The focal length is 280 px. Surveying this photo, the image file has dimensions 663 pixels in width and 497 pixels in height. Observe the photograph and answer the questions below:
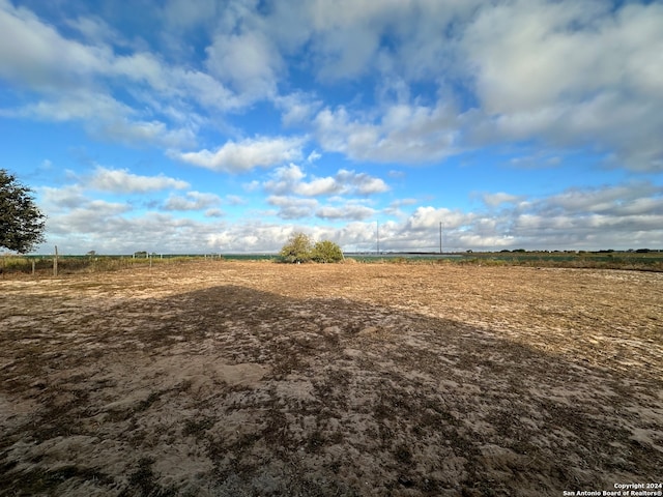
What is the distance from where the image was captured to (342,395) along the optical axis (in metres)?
3.72

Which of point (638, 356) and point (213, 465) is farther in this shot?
point (638, 356)

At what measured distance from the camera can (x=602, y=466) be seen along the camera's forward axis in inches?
99.0

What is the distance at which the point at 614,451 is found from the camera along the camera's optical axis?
8.86ft

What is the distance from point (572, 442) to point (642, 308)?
11.4 metres

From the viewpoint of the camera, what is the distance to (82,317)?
766 centimetres

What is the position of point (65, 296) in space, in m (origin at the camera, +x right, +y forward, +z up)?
(-10.19, 10.77, -1.85)

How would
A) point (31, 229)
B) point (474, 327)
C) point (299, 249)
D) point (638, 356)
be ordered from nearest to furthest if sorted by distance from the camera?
point (638, 356), point (474, 327), point (31, 229), point (299, 249)

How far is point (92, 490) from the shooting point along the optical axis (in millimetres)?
2156

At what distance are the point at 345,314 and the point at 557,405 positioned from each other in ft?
18.5

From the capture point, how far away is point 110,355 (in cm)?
503

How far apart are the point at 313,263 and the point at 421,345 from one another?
137ft

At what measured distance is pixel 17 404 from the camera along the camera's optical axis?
3410mm

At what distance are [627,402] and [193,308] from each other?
10.3 meters

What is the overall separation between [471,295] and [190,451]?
12.5 m

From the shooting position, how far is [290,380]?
13.6 feet

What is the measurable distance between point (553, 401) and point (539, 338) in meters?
3.33

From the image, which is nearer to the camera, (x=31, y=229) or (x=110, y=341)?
(x=110, y=341)

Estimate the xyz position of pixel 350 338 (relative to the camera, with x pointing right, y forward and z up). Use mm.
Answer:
(427, 6258, -1996)

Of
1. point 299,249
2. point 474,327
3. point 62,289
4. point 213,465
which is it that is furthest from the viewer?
point 299,249

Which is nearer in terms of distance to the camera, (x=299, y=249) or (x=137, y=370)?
(x=137, y=370)

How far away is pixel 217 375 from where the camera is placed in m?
4.27

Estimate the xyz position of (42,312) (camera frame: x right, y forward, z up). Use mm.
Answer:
(-8359, 8141, -1846)
